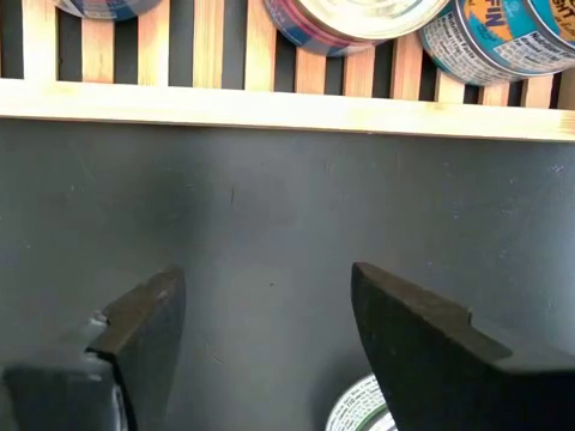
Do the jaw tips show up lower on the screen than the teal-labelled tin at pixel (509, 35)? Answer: Yes.
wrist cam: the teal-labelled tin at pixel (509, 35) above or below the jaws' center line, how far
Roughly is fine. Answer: 7 cm up.
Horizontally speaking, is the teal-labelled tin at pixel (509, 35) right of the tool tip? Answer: Yes.
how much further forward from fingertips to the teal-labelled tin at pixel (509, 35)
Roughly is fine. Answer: 9 cm.
